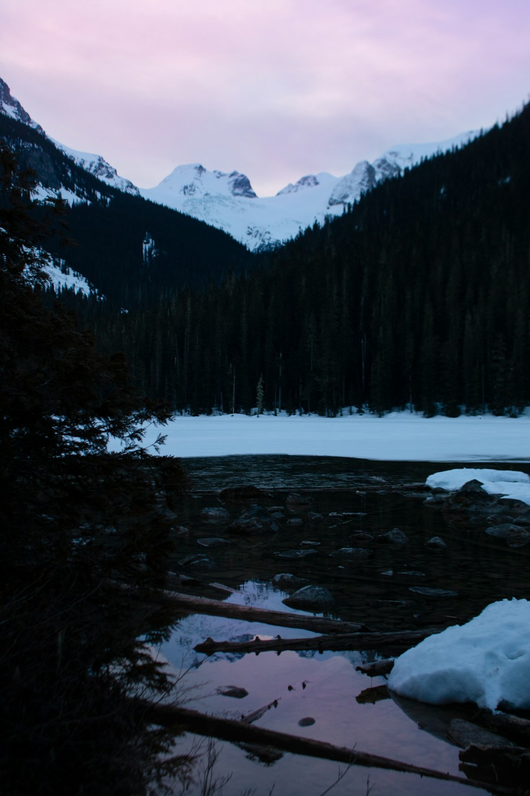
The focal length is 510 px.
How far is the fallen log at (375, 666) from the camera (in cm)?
471.9
